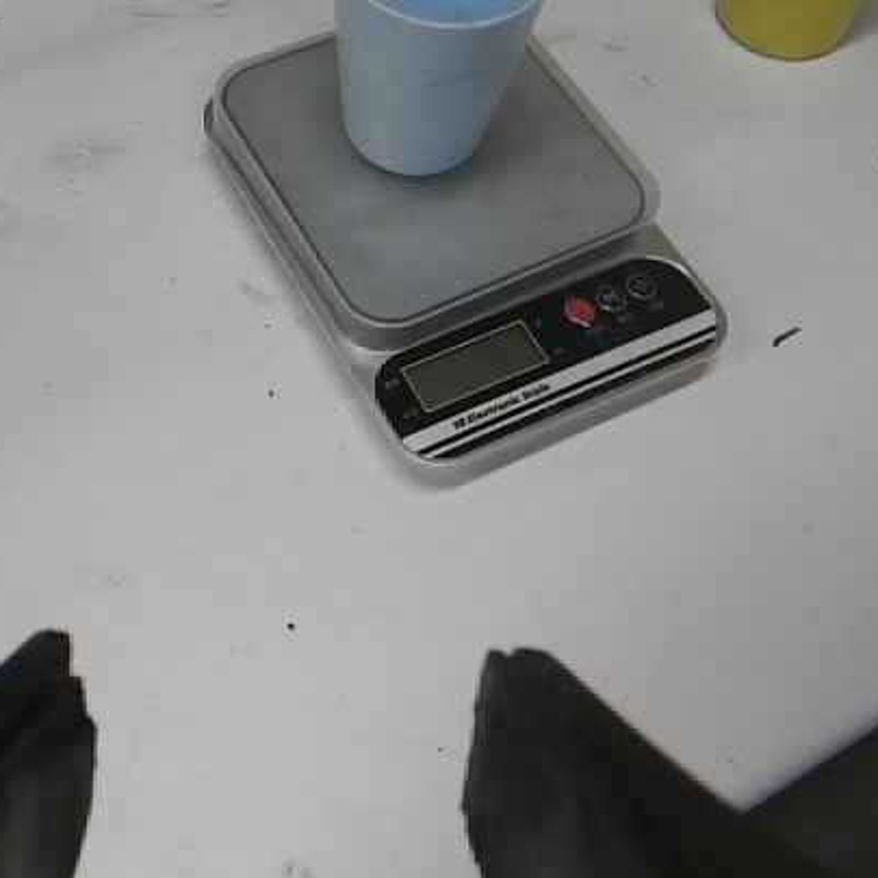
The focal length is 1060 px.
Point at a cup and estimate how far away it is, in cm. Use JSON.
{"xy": [425, 66], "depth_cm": 36.0}
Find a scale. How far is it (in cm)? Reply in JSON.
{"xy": [504, 302], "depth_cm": 41.3}
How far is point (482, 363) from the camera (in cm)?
40.1
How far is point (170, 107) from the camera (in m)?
0.485
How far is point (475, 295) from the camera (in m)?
0.400
